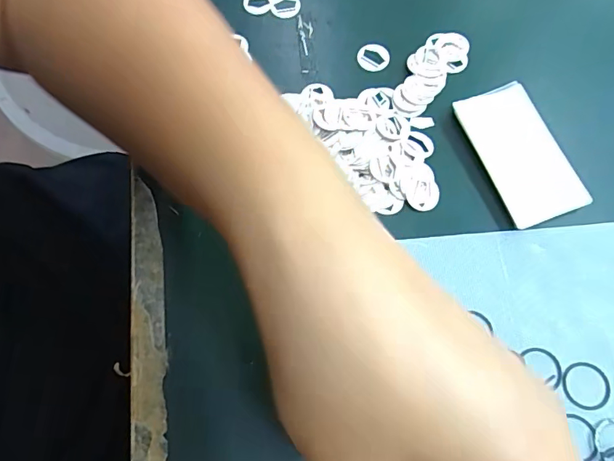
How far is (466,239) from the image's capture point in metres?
0.249

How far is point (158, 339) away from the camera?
0.227 m

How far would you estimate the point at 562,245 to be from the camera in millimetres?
251

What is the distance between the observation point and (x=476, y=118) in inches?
10.56

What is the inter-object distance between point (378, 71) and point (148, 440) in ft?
0.758

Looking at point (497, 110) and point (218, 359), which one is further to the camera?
point (497, 110)

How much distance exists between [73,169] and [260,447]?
0.344m

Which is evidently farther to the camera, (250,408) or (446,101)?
(446,101)

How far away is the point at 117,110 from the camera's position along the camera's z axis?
216mm

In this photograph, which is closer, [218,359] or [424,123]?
[218,359]

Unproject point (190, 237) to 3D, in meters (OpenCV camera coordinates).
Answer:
(-0.062, 0.004, 0.247)

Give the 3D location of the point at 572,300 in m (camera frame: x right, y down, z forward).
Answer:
(0.128, 0.034, 0.243)

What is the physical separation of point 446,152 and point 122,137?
16.9 centimetres

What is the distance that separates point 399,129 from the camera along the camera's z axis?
10.44 inches

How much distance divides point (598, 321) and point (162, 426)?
0.213 meters

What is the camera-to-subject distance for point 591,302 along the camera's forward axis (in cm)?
24.3

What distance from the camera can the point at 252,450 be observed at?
8.91 inches

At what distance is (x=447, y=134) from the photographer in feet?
0.884

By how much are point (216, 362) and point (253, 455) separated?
0.048 m

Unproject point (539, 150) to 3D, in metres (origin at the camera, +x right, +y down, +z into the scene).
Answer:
(0.122, -0.042, 0.262)

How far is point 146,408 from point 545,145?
243 millimetres
